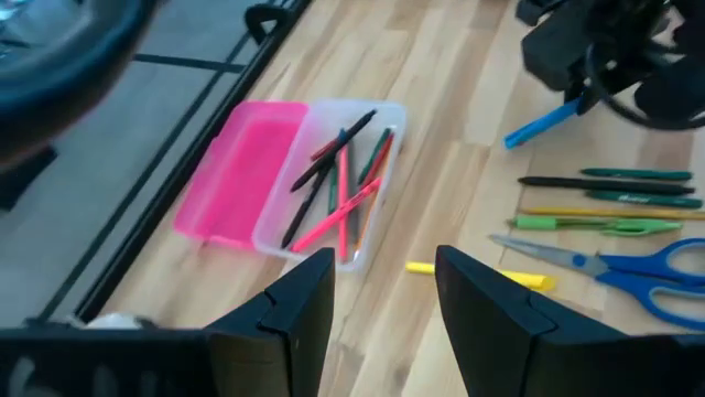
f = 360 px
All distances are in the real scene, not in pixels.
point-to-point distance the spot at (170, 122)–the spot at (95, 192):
1.9 ft
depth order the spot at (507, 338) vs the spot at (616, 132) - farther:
the spot at (616, 132)
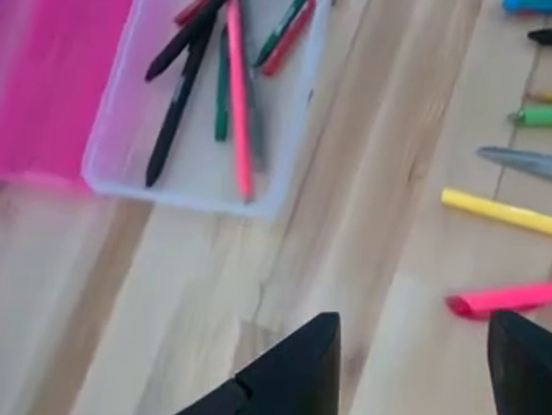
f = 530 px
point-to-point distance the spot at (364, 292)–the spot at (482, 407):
0.3 ft
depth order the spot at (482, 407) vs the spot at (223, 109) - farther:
the spot at (223, 109)
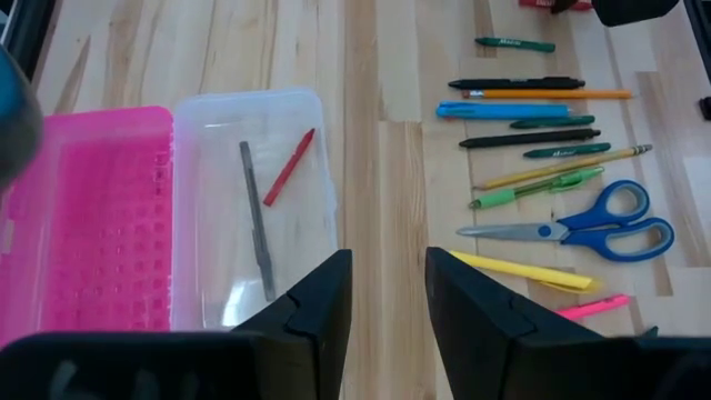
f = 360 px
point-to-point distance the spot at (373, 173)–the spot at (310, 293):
0.9 ft
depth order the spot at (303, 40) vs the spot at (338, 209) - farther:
the spot at (303, 40)
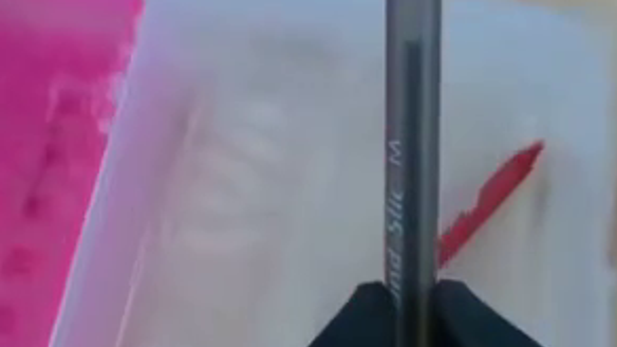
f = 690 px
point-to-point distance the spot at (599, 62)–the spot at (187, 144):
0.5 ft
